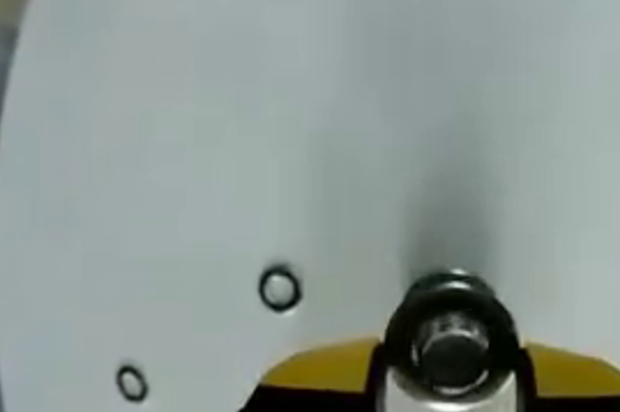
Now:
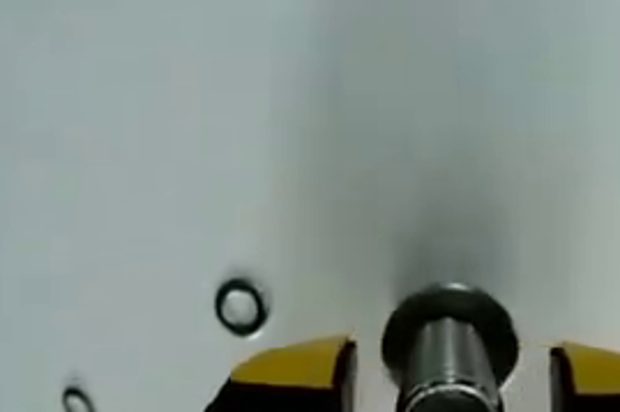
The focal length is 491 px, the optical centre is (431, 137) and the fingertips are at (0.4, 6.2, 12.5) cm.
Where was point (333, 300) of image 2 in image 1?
[354, 283]
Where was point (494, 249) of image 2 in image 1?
[491, 240]
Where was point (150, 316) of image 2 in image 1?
[200, 301]
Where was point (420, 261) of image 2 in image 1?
[428, 248]
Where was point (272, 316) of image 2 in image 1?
[304, 297]
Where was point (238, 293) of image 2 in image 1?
[278, 278]
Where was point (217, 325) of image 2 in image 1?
[260, 304]
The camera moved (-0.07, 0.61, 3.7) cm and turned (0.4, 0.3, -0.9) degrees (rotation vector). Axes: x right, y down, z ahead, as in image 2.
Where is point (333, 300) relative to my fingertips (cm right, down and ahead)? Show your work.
In image 1: (354, 283)
Lens distortion: too large to triangulate
Depth by eye ≈ 14.0 cm
Right of the camera ≈ -3.0 cm
Down from the camera ≈ 4.9 cm
Offset = (right, down, depth) - fingertips = (-3.0, 4.9, 14.0) - (0.4, 6.2, 12.5) = (-3.4, -1.3, 1.5) cm
If I closed now, would that point be between the fingertips? maybe
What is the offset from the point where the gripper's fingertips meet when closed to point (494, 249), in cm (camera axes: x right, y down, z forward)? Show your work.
In image 1: (491, 240)
Lens distortion: small
Corrected for the turn = (491, 240) rotated by (-0.4, -0.3, 0.9) degrees = (487, 244)
Shift in x = 487 - 494 = -7 px, too small to triangulate
Depth by eye ≈ 14.2 cm
Right of the camera = (x - centre x) * depth / focal length = (494 - 431) * 14.2 / 491 = 1.8 cm
Down from the camera = (y - centre y) * depth / focal length = (249 - 137) * 14.2 / 491 = 3.2 cm
Offset = (right, down, depth) - fingertips = (1.8, 3.2, 14.2) - (0.4, 6.2, 12.5) = (1.4, -3.0, 1.7) cm
If I closed now, would that point be between the fingertips? no
